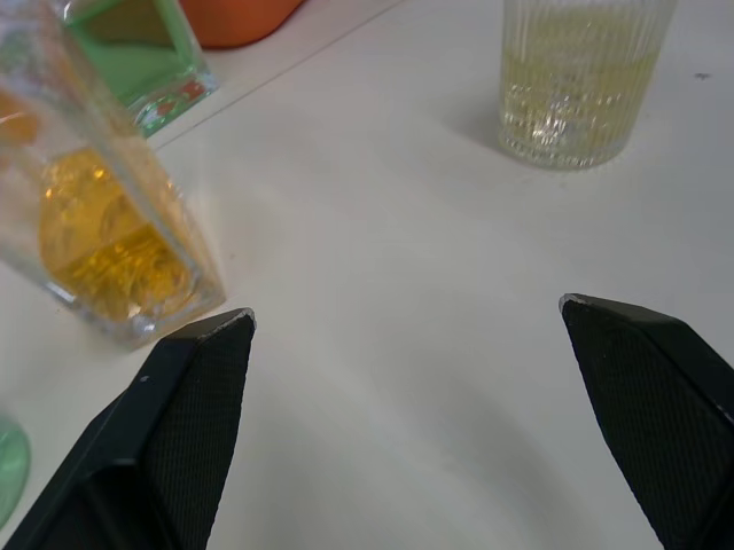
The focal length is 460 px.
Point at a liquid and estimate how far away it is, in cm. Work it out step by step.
Location: (577, 75)
Edge pixels: (502, 83), (644, 90)
Size in the image = √((644 − 502)² + (90 − 83)²) = 142 px
True size ≈ 6.6 cm
Depth = focal length × true size ÷ size in the image = 460 × 6.6 ÷ 142 = 21.4 cm
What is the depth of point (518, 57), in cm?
21.0
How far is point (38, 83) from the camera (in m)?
0.157
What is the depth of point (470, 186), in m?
0.232
